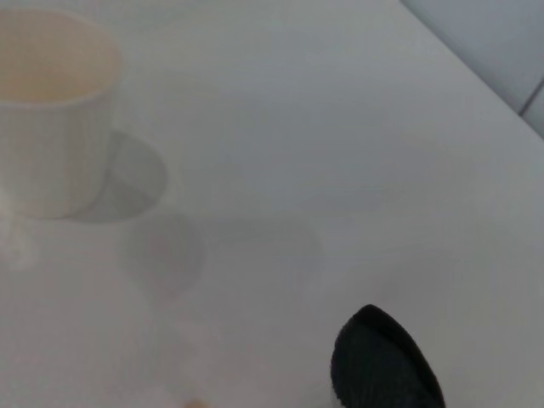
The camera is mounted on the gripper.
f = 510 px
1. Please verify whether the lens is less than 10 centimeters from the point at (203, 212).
No.
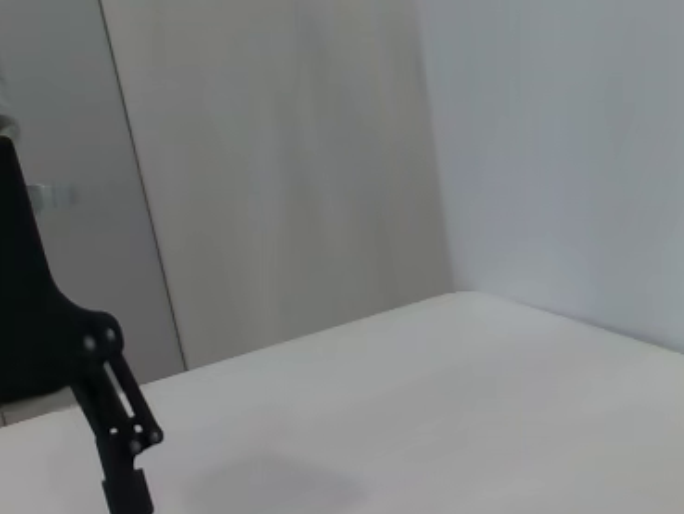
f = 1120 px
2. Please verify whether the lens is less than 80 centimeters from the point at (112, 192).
No.
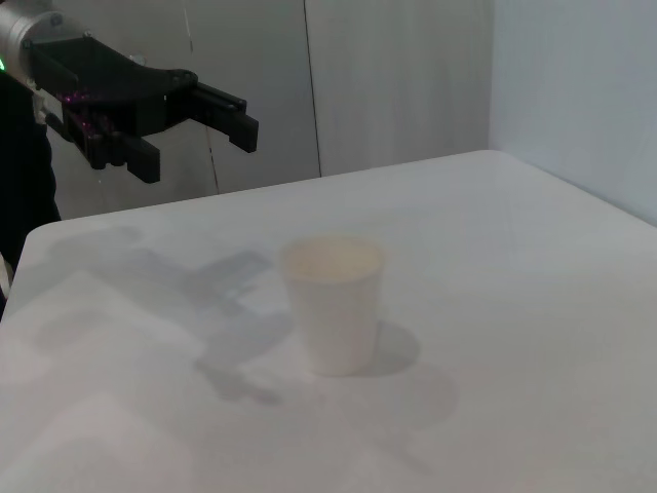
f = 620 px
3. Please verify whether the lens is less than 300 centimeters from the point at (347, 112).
Yes.
